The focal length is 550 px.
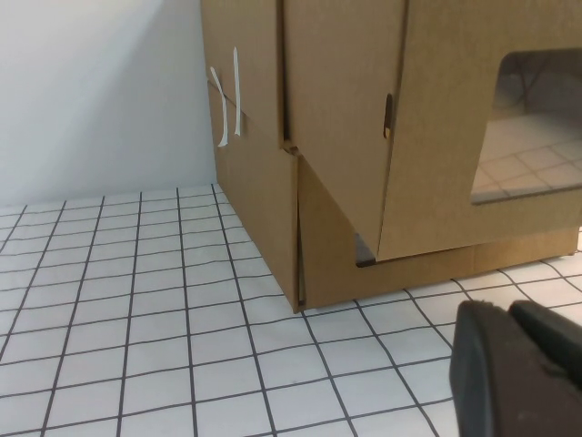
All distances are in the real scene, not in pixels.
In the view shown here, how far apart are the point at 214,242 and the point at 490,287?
0.27 m

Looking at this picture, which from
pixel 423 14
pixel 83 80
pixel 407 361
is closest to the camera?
pixel 423 14

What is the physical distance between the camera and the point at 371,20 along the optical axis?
247 millimetres

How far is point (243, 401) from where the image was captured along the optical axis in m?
0.36

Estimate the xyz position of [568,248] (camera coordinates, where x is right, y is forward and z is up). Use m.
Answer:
(0.268, 0.526, -0.022)

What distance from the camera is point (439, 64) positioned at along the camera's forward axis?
23.2 cm

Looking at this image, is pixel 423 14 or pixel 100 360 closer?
pixel 423 14

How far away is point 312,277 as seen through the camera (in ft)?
1.42

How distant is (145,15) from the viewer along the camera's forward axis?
2.116 ft

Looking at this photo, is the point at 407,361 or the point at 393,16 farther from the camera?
the point at 407,361

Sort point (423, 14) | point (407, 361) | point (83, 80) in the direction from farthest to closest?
point (83, 80), point (407, 361), point (423, 14)

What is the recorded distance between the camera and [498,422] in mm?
72

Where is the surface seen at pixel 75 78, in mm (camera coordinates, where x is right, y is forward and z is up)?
(-246, 652, 173)

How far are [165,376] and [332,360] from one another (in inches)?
4.63

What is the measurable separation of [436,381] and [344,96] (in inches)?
8.03

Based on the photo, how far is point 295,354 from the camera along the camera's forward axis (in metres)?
0.40

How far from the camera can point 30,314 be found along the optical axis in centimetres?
46.5

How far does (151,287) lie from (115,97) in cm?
28.8

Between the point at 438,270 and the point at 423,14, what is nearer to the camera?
the point at 423,14

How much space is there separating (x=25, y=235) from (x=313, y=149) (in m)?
0.40

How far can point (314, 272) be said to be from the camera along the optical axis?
0.43 m

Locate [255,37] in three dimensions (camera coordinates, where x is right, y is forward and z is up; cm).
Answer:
(-2.4, 44.0, 15.0)

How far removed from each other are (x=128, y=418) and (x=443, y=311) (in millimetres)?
252
